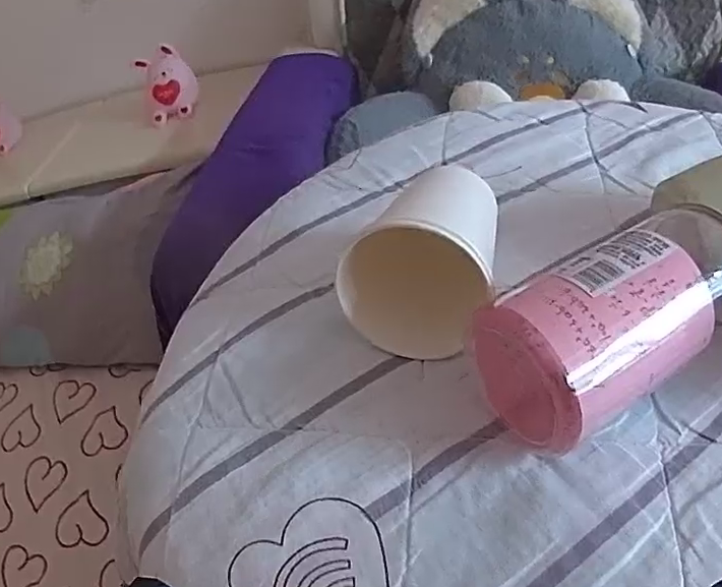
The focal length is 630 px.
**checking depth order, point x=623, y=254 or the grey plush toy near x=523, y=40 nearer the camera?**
Point x=623, y=254

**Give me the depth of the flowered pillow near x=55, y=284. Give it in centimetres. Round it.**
96 centimetres

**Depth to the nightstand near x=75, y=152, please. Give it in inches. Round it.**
48 inches

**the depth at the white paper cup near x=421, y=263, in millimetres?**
276 millimetres

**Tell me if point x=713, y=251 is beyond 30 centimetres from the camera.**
No

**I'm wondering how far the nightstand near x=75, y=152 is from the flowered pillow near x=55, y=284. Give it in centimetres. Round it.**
38 centimetres

